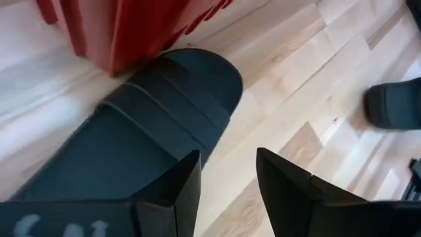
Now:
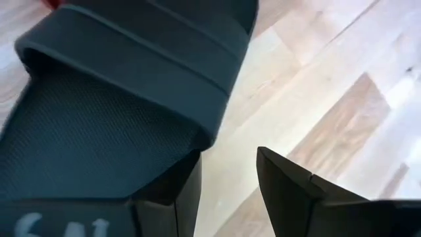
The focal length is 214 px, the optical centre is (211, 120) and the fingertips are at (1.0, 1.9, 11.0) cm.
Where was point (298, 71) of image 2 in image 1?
[264, 119]
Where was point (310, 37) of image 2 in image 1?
[273, 96]
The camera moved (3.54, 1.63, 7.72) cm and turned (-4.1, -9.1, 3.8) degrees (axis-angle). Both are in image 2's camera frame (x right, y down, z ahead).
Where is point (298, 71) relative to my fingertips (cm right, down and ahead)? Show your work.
Same point in image 1: (264, 119)
Lens distortion: small
With the camera's turn undone = (264, 119) rotated by (4.1, 9.1, -3.8) degrees = (301, 98)
Disparity in y = 98 - 71 = 27 px
Pixels from centre = 98 - 120 = -22 px
Depth = (focal length * move down - pixels from centre * move ahead) / disparity = (214 * 1.63 - (-22) * 7.72) / 27 = (348.82 - (-169.84)) / 27 = 518.66 / 27 = 19.2 cm
Right of the camera = (x - centre x) * depth / focal length = (298 - 211) * 19.2 / 214 = 7.8 cm
Down from the camera = (y - centre y) * depth / focal length = (71 - 120) * 19.2 / 214 = -4.4 cm
Offset = (right, down, depth) - fingertips = (7.8, -4.4, 19.2) - (1.0, 1.9, 11.0) = (6.8, -6.3, 8.2) cm
Between the fingers? no
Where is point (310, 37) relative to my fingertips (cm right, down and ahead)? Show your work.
Same point in image 1: (273, 96)
Lens distortion: small
With the camera's turn undone = (273, 96) rotated by (4.1, 9.1, -3.8) degrees = (311, 73)
Disparity in y = 73 - 37 = 36 px
Pixels from centre = 73 - 120 = -47 px
Depth = (focal length * move down - pixels from centre * move ahead) / disparity = (214 * 1.63 - (-47) * 7.72) / 36 = (348.82 - (-362.84)) / 36 = 711.66 / 36 = 19.8 cm
Right of the camera = (x - centre x) * depth / focal length = (310 - 211) * 19.8 / 214 = 9.2 cm
Down from the camera = (y - centre y) * depth / focal length = (37 - 120) * 19.8 / 214 = -7.7 cm
Offset = (right, down, depth) - fingertips = (9.2, -7.7, 19.8) - (1.0, 1.9, 11.0) = (8.2, -9.6, 8.8) cm
Between the fingers? no
